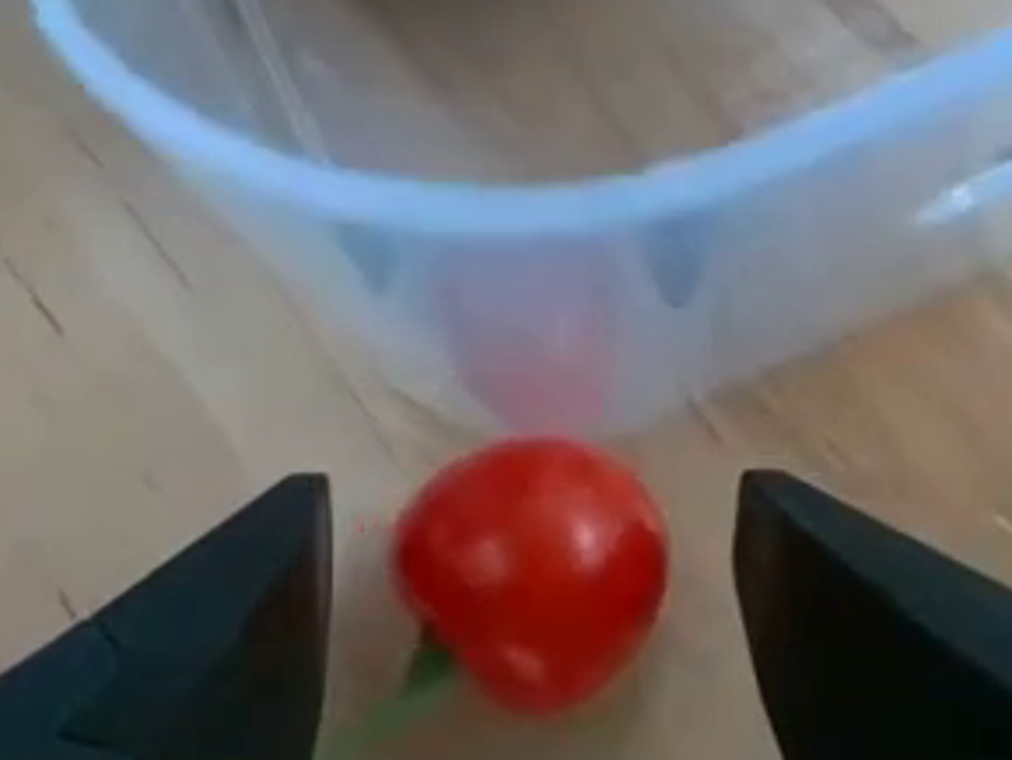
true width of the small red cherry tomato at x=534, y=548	25 millimeters
